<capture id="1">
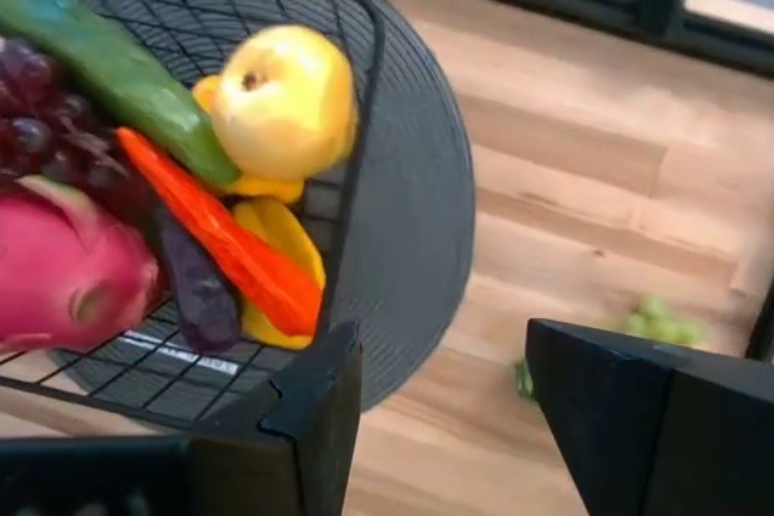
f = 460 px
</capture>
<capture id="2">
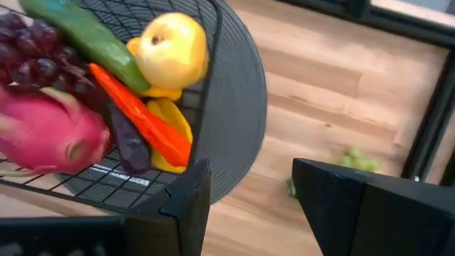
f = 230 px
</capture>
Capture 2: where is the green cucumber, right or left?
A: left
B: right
A
